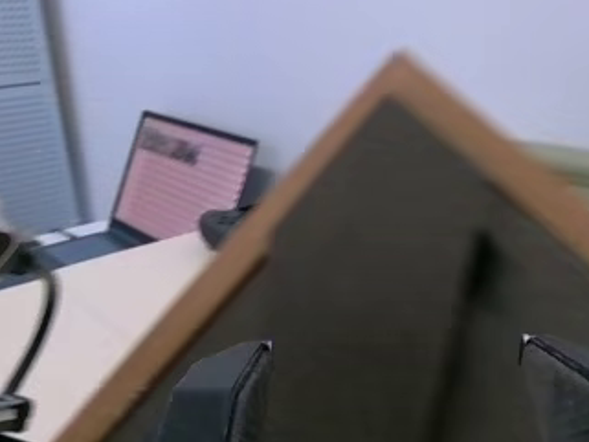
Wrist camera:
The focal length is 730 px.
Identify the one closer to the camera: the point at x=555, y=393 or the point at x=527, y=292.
the point at x=555, y=393
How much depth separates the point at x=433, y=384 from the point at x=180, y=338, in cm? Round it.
3 cm
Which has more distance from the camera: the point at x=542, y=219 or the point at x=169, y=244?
the point at x=169, y=244
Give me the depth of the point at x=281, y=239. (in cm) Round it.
19 cm
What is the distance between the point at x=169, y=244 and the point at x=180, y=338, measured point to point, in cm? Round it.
63 cm
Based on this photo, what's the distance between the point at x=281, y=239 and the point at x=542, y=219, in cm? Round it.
6 cm
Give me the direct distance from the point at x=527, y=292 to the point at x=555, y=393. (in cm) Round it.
7 cm
